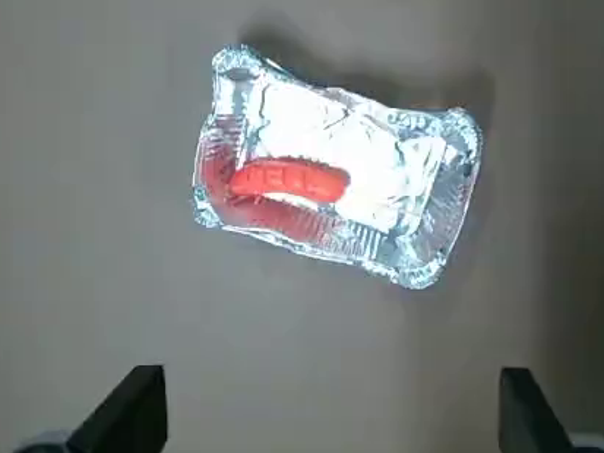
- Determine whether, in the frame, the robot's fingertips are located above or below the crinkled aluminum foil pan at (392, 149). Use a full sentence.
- In the frame, the robot's fingertips are below the crinkled aluminum foil pan at (392, 149).
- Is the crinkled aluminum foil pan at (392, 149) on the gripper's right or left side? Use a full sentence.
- Compared with the jaws, the crinkled aluminum foil pan is off to the right.
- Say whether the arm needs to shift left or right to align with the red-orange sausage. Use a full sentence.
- The side of the gripper that the red-orange sausage is on is the left.
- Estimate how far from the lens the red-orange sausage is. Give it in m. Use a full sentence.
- The depth of the red-orange sausage is 0.495 m.
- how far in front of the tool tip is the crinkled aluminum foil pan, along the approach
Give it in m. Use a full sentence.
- The remaining forward travel before the fingers are even with the crinkled aluminum foil pan is 0.323 m.
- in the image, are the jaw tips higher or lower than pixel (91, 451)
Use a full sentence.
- The jaw tips are higher in the image.
